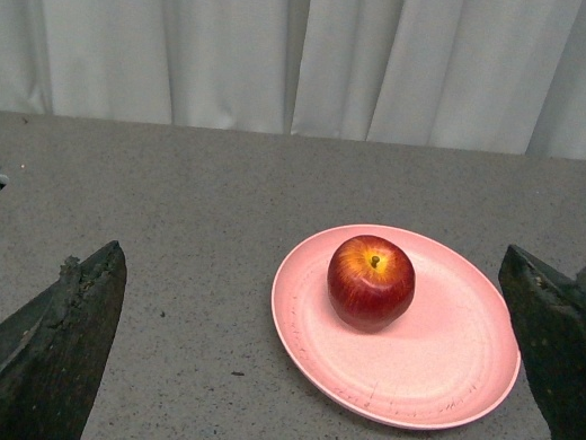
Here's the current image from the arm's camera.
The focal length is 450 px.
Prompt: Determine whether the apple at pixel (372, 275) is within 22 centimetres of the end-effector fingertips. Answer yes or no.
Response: No.

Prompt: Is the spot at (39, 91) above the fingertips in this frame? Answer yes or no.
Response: Yes.

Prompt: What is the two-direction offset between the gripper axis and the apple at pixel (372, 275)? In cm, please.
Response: Right: 8.2 centimetres; down: 20.4 centimetres.

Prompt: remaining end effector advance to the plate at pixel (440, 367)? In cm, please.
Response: 17.8 centimetres.

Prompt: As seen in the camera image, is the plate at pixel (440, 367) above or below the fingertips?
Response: Below.

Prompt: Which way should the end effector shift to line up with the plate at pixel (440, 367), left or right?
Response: Right.

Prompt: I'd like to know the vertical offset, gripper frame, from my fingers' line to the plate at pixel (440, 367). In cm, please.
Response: Down: 27.5 centimetres.

